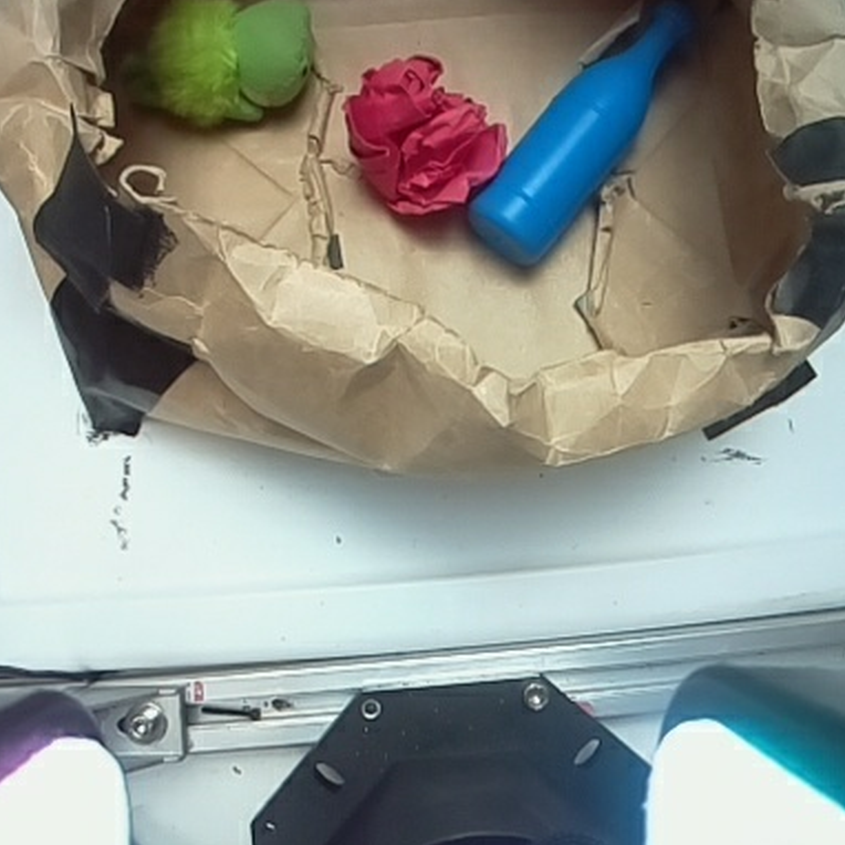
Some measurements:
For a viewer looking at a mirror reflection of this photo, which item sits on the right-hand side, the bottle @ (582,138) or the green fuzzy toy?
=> the green fuzzy toy
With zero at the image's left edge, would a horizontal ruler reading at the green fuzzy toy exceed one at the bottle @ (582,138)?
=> no
